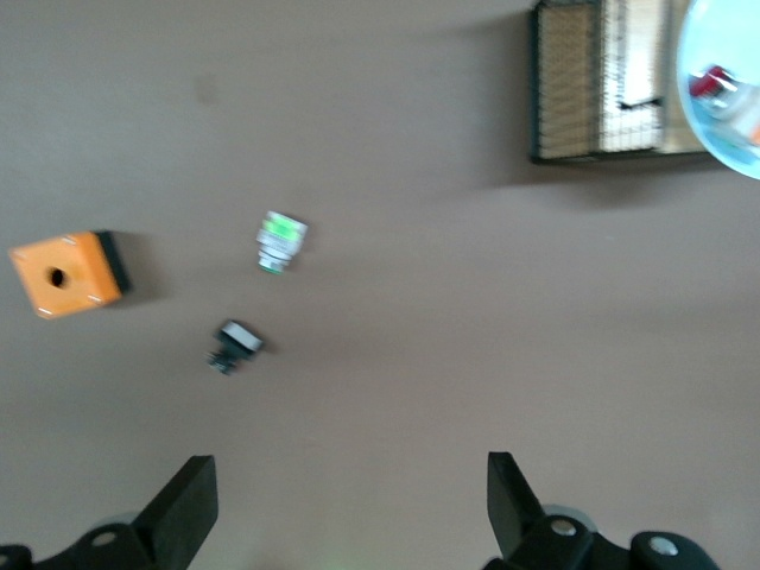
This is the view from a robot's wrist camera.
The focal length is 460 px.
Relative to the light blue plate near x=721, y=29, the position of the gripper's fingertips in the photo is lower.
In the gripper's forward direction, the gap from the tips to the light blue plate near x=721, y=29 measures 18.6 centimetres.
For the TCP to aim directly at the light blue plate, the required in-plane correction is 25.2 centimetres right and 23.4 centimetres up.
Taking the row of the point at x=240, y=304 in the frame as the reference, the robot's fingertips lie below it.
